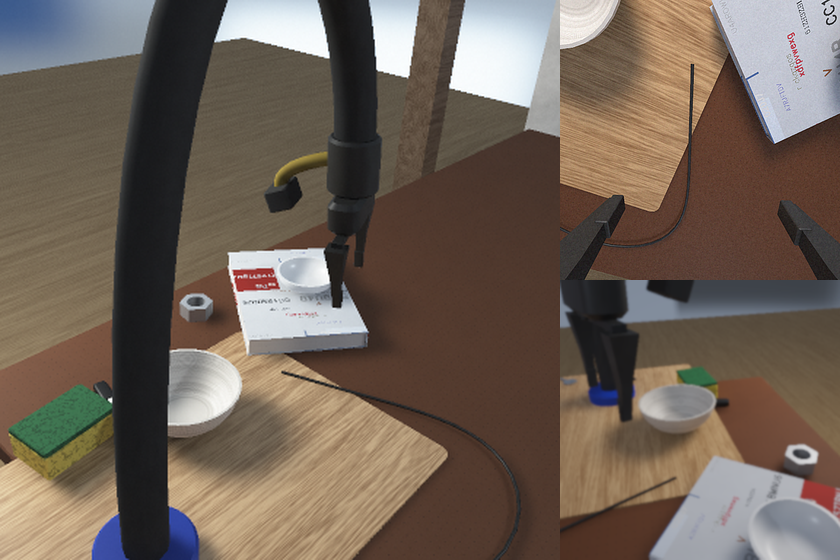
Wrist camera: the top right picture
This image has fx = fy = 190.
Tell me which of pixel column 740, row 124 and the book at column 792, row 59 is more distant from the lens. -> The more distant is pixel column 740, row 124.
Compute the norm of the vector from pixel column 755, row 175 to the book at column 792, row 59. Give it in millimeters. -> Roughly 149 mm in a straight line.
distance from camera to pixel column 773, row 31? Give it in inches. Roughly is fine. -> I'd say 7 in.
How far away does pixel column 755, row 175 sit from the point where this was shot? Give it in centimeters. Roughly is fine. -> Somewhere near 26 cm.
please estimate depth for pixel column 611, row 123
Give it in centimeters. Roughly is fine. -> About 23 cm from the camera.
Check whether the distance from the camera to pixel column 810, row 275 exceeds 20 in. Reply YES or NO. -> NO
